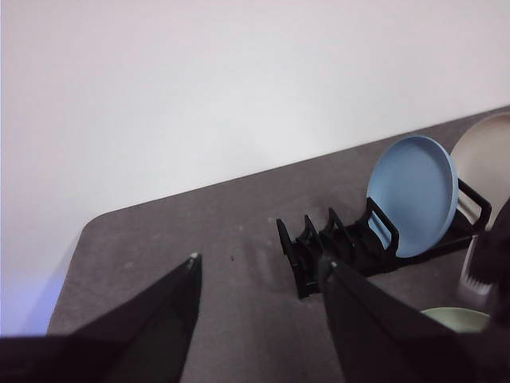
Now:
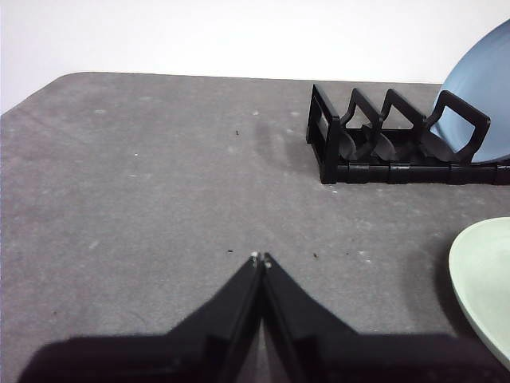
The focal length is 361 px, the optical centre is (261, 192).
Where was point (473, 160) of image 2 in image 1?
[397, 256]
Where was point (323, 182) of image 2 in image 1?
[300, 297]
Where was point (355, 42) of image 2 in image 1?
[301, 132]
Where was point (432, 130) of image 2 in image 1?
[368, 223]
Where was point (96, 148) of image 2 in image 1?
hidden
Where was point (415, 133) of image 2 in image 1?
[358, 228]
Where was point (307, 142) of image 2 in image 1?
[284, 253]
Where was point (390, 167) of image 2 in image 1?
hidden
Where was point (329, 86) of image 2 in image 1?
[291, 172]
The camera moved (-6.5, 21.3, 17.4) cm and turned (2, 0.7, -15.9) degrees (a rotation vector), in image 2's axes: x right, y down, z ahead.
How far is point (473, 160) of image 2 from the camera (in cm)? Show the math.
Same point in image 1: (397, 256)
Lens distortion: small
With the camera's turn undone = (397, 256) rotated by (-2, -0.7, 15.9) degrees = (369, 303)
Parallax in y = 303 - 160 = 143 px
Pixels from centre = 303 - 192 = 111 px
Depth = (focal length * move down - pixels from centre * move ahead) / parallax = (361 * 21.3 - 111 * 17.4) / 143 = (7689.3 - 1931.4) / 143 = 5757.9 / 143 = 40.3 cm
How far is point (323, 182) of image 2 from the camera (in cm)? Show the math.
Same point in image 1: (300, 297)
Lens distortion: small
With the camera's turn undone = (300, 297) rotated by (-2, -0.7, 15.9) degrees = (264, 317)
Parallax in y = 317 - 182 = 135 px
Pixels from centre = 317 - 192 = 125 px
Depth = (focal length * move down - pixels from centre * move ahead) / parallax = (361 * 21.3 - 125 * 17.4) / 135 = (7689.3 - 2175) / 135 = 5514.3 / 135 = 40.8 cm
